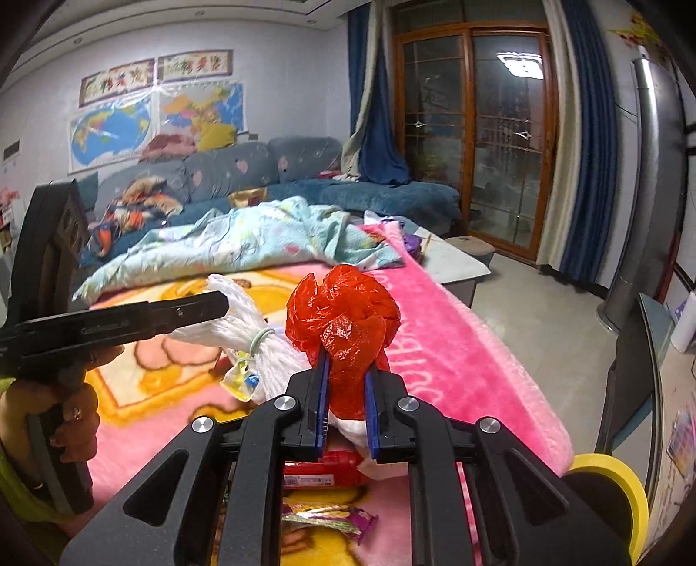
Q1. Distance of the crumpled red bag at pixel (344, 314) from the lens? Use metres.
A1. 0.121

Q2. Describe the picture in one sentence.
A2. A gripper holds a crumpled red plastic bag over a colourful blanket in a living room with a blue sofa, maps on the wall and glass sliding doors.

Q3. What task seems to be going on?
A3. A hand-held gripper seems to be picking up or moving a crumpled plastic bag.

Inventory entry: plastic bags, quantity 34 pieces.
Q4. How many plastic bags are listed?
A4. The inventory lists 34 pieces.

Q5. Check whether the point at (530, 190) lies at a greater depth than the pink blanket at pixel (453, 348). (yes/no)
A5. yes

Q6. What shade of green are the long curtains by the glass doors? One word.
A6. Blue

